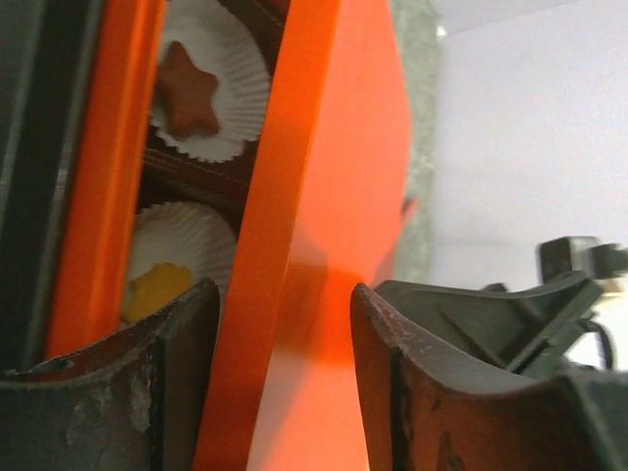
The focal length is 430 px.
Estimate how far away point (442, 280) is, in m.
0.625
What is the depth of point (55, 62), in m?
0.179
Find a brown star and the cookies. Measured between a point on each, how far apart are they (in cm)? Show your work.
Brown star: at (185, 96), depth ≈ 21.8 cm
Cookies: at (154, 288), depth ≈ 20.8 cm
Difference in the image plane ≈ 9.9 cm
Depth difference = 21.8 - 20.8 = 1.0 cm
Distance = sqrt(difference in the image plane^2 + depth difference^2) = sqrt(9.9^2 + 1.0^2) = 10.0 cm
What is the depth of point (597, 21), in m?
0.538
